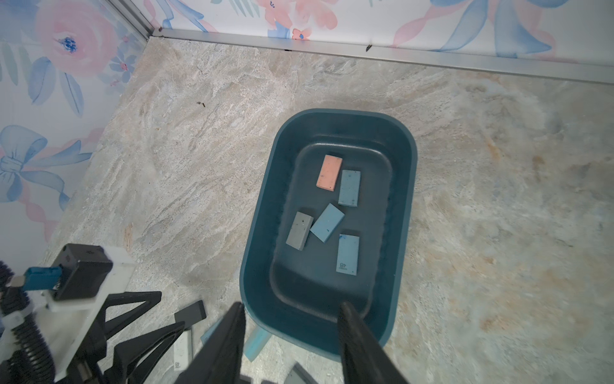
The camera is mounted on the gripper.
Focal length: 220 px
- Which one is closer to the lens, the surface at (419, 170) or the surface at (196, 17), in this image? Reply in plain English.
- I'd say the surface at (419, 170).
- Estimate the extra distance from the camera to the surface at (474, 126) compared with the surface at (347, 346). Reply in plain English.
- Roughly 20 cm farther from the camera.
